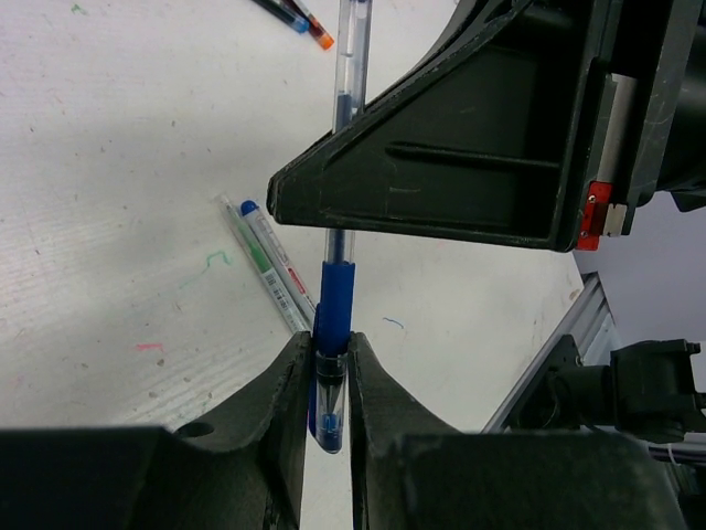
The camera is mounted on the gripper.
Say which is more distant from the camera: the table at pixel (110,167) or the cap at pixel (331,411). It would be the table.
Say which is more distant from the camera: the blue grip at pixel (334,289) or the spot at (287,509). It would be the blue grip at pixel (334,289).
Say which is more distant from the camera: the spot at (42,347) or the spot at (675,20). It would be the spot at (42,347).
